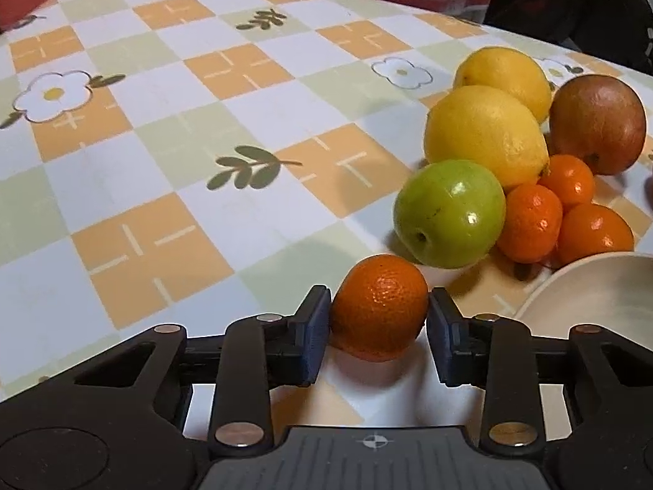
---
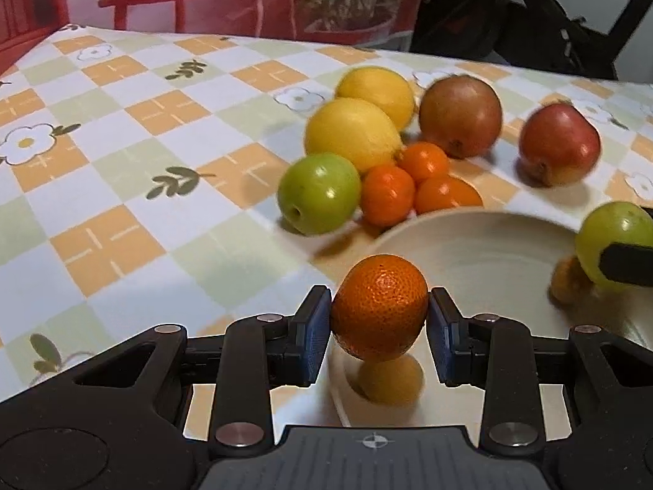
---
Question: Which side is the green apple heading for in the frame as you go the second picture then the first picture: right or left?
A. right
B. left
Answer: A. right

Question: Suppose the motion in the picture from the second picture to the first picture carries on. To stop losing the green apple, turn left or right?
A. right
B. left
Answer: A. right

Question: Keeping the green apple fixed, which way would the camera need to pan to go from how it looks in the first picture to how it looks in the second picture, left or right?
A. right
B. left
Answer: A. right

